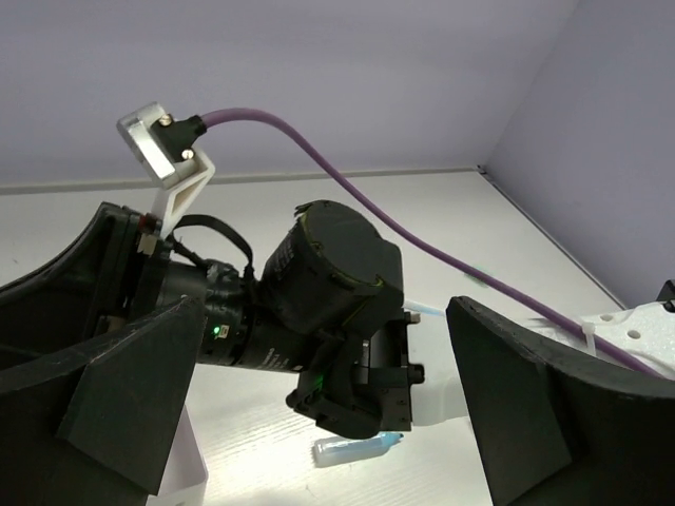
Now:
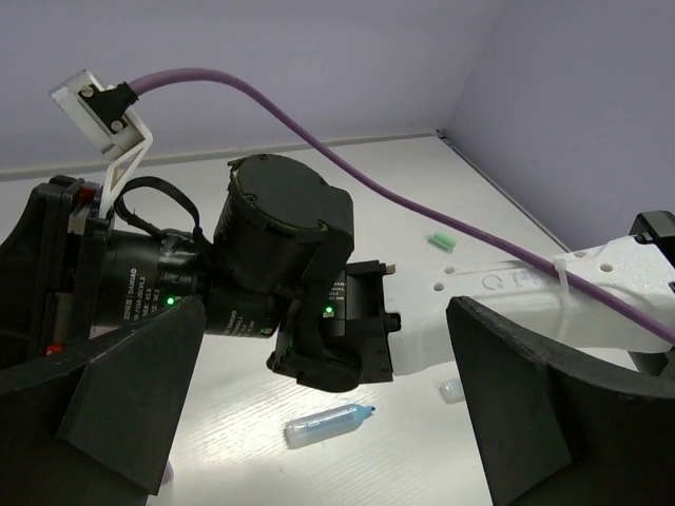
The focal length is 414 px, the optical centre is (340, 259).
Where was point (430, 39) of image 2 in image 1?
[476, 79]
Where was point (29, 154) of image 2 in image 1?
[97, 169]
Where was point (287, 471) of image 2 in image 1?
[313, 489]
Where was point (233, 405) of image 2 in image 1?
[265, 418]
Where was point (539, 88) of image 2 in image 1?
[584, 129]
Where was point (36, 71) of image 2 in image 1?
[114, 96]
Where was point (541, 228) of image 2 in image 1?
[581, 268]
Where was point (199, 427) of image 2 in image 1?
[232, 436]
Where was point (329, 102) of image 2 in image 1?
[374, 135]
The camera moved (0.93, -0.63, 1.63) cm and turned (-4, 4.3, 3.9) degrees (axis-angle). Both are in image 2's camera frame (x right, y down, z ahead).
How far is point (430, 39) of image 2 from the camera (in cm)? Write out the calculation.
Match in image 1: (476, 79)
Lens distortion: small
With the camera's turn undone = (476, 79) rotated by (4, -4.3, -3.9) degrees = (433, 40)
Shift in x = 433 - 430 = 3 px, too small to triangulate
Depth by eye: about 82.4 cm
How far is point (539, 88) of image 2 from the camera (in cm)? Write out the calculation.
Match in image 1: (584, 129)
Lens distortion: small
With the camera's turn undone = (584, 129) rotated by (4, -4.3, -3.9) degrees = (539, 87)
Shift in y = 87 - 88 = -1 px, too small to triangulate
Depth by eye: about 83.9 cm
